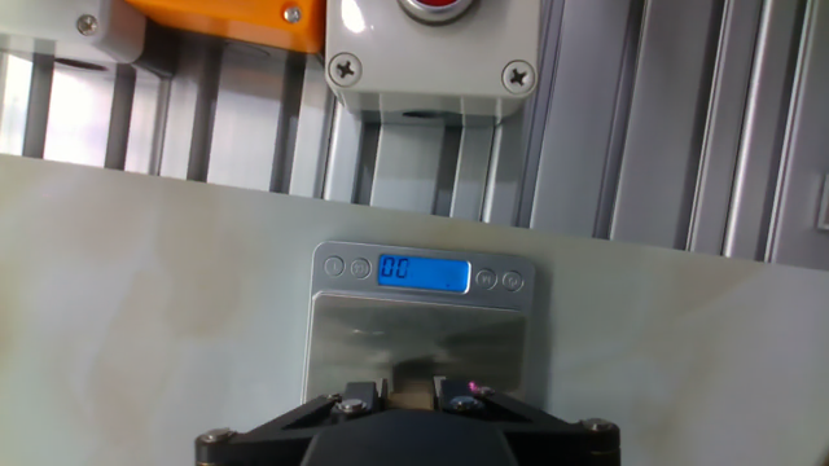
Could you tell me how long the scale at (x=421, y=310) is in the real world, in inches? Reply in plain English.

The estimate for the length of the scale at (x=421, y=310) is 3.9 in.

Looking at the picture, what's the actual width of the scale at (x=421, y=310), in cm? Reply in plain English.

The real width of the scale at (x=421, y=310) is roughly 6.1 cm.

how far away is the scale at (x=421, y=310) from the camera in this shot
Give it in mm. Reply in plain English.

From the viewpoint of this photo, the scale at (x=421, y=310) is 269 mm away.

